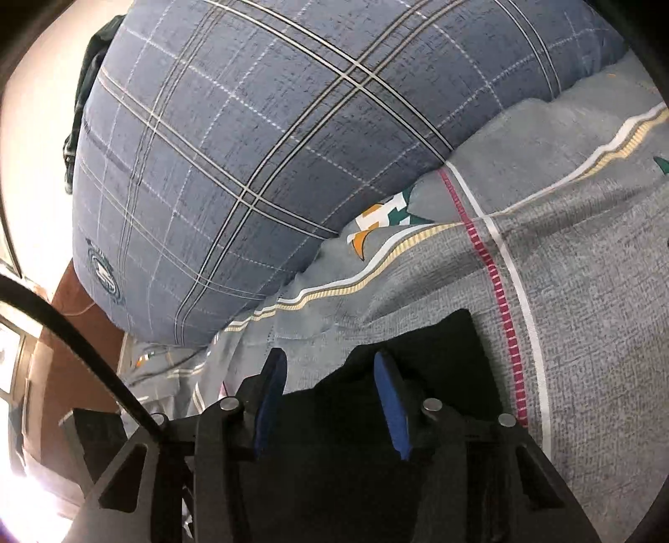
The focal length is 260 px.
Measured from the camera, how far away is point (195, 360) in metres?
0.489

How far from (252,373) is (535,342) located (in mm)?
262

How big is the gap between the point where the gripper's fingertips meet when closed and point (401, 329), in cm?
4.2

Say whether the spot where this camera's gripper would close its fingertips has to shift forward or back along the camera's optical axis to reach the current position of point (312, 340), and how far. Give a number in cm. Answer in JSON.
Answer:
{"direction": "forward", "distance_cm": 7.6}

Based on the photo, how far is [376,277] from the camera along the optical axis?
170 mm

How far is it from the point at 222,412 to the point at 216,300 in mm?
325

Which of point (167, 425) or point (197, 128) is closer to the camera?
point (167, 425)

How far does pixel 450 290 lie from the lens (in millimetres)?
123

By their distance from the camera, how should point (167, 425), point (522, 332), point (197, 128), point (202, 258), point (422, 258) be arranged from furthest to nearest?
1. point (202, 258)
2. point (197, 128)
3. point (422, 258)
4. point (522, 332)
5. point (167, 425)

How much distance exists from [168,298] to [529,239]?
1.536ft

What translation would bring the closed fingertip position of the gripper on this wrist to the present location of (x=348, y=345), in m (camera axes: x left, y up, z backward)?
(-0.011, -0.002, -0.039)

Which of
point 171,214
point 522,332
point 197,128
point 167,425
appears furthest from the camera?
point 171,214

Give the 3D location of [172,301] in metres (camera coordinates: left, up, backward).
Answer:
(0.267, -0.024, -0.379)

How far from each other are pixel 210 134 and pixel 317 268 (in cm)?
17.5

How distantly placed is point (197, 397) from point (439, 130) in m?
0.477

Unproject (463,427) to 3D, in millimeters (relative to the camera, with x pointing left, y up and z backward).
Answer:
(-42, -44, -65)

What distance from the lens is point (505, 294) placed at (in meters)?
0.098

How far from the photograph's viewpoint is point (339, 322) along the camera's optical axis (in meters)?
0.187

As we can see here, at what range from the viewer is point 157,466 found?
4.8 centimetres

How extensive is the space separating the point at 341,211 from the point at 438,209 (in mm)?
108

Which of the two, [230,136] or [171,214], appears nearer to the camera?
[230,136]

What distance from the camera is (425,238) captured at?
141 mm

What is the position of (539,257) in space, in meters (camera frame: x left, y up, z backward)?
(-0.095, 0.014, -0.088)

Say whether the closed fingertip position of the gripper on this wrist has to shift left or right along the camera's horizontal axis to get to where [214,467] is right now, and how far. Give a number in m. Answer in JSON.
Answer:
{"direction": "left", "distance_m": 0.031}

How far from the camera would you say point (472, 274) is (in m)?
0.116

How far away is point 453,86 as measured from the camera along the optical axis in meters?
0.140

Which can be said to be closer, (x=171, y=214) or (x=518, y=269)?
(x=518, y=269)
